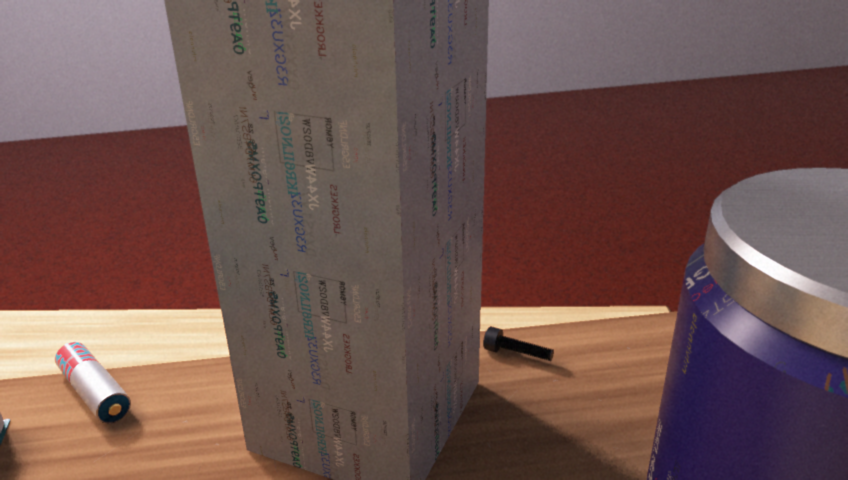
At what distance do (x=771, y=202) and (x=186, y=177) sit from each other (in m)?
2.836

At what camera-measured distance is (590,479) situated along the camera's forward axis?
0.257m

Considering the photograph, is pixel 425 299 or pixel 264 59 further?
pixel 425 299

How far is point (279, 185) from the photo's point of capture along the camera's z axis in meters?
0.206

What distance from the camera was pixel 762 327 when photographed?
15.3 cm

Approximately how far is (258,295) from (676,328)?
131 mm

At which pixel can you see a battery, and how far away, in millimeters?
(93, 382), 290 millimeters

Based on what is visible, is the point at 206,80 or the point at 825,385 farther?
the point at 206,80

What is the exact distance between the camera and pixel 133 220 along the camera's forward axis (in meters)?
2.453

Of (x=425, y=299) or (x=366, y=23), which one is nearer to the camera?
(x=366, y=23)

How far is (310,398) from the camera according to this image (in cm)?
24.3

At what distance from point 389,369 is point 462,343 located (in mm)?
57

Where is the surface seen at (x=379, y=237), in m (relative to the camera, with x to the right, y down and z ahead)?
(-0.013, -0.001, 0.199)

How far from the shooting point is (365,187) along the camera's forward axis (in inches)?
7.62

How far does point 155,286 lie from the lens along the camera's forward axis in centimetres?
205.2

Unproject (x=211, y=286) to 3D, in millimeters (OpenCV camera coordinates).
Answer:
(-629, 138, 2047)

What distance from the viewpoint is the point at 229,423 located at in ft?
0.941

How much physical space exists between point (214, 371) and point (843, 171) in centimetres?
25.9
